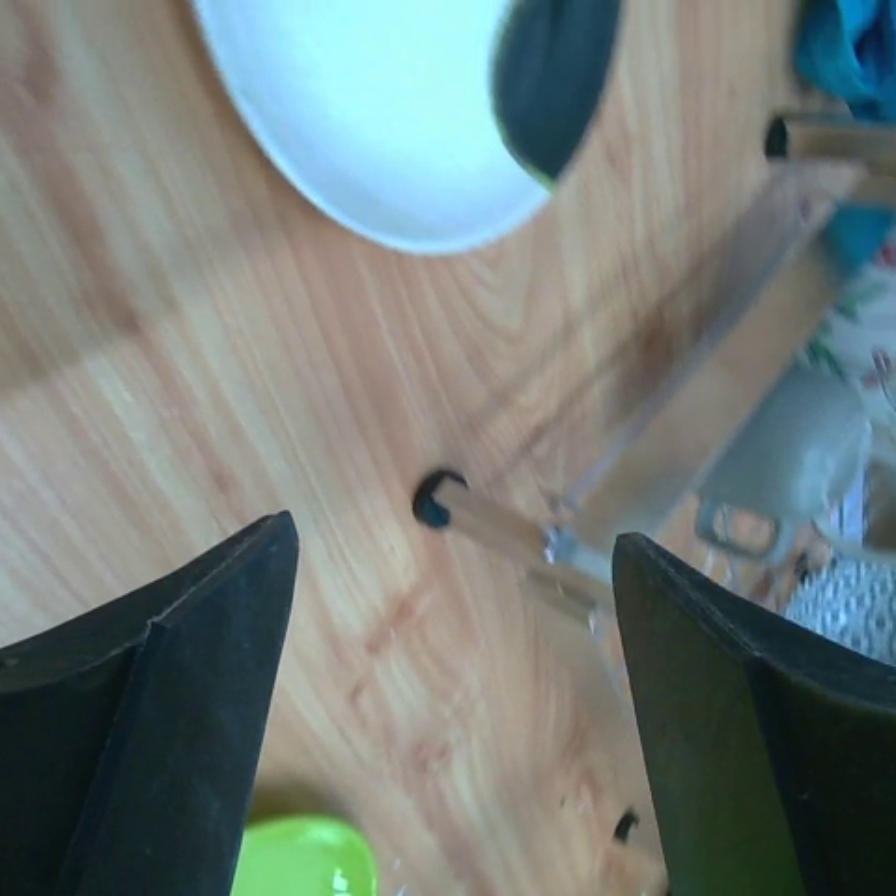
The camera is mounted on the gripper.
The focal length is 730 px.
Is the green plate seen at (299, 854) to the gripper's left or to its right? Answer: Left.
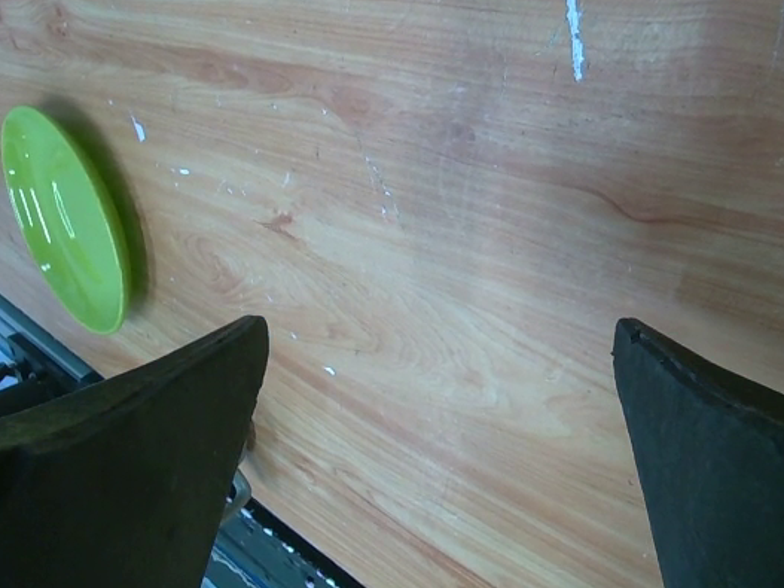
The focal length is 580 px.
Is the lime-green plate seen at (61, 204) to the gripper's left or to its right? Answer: Left.
